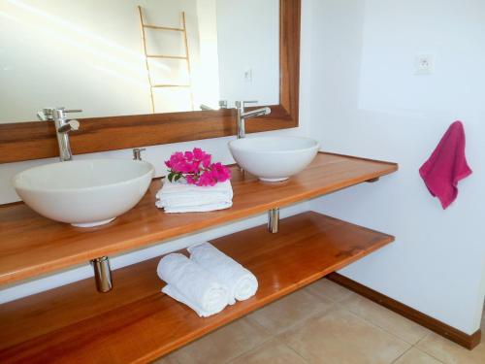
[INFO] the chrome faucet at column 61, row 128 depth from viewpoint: 1.5 m
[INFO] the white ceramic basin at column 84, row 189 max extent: 0.4 m
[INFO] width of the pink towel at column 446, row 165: 0.2 m
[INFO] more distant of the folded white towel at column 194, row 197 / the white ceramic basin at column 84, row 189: the folded white towel
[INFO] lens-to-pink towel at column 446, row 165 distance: 1.8 m
